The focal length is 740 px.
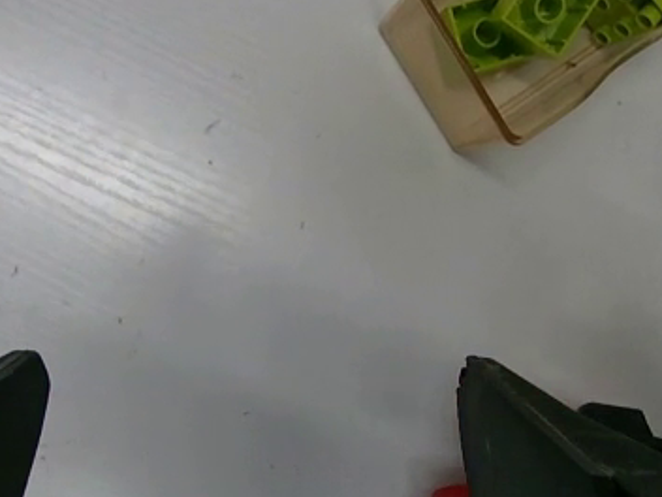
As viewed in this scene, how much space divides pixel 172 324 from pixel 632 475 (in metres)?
0.273

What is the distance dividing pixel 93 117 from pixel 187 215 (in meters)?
0.061

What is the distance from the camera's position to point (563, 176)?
37.7 centimetres

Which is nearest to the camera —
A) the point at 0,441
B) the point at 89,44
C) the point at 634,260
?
the point at 0,441

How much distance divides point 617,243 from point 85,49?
273mm

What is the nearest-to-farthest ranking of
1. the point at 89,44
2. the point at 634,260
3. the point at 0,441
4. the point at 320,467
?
the point at 0,441 → the point at 89,44 → the point at 320,467 → the point at 634,260

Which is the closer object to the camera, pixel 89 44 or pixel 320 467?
pixel 89 44

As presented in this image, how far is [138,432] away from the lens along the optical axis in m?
0.334

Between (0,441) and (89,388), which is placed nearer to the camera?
(0,441)

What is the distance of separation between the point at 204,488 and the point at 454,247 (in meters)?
0.166

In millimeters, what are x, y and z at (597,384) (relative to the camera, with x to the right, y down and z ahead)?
(134, 69, 381)

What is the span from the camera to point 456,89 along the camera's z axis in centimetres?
33.7

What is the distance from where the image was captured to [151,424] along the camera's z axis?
1.099 feet

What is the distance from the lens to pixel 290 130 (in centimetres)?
34.8

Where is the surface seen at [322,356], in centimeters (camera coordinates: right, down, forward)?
(-0.4, 5.2, 35.2)

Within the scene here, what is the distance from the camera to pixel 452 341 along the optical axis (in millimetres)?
365

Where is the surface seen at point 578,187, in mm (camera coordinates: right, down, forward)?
(121, -30, 378)

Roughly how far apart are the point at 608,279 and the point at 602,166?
0.056m

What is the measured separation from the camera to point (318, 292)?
13.82 inches

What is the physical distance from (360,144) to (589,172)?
0.117 metres

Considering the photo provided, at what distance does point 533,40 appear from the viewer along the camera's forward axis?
325 mm

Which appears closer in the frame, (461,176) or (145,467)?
(145,467)

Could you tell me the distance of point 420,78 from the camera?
0.350m
